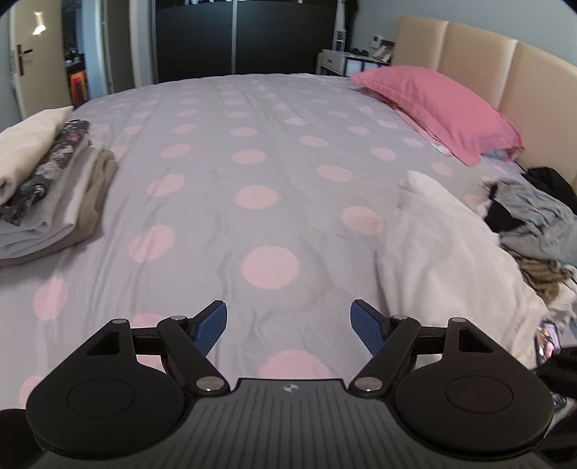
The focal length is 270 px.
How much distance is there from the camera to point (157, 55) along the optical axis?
1614mm

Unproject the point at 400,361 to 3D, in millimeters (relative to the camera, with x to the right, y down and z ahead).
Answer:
(32, 35, 71)

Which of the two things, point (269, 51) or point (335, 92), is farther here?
point (269, 51)

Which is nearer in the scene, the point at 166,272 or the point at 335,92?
the point at 166,272

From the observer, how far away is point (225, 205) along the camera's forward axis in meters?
0.42

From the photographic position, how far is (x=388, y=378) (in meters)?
0.06

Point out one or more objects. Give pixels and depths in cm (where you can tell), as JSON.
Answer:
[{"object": "beige headboard", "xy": [505, 65]}, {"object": "pink pillow", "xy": [444, 108], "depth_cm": 74.8}]

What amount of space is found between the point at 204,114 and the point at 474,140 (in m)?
0.87

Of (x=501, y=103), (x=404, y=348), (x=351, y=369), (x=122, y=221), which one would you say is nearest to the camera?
(x=404, y=348)

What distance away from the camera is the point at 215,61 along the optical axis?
5.869 feet

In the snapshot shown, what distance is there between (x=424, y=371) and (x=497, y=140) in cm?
104.1

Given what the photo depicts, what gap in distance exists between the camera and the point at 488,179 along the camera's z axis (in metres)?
0.63

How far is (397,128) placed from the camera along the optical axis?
792 millimetres

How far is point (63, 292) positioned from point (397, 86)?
3.935 ft

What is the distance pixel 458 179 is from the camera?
59.7cm

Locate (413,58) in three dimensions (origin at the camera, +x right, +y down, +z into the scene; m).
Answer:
(0.692, -1.063, 1.174)

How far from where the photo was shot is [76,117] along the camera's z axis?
2.719 ft

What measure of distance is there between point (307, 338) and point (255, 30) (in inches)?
90.59
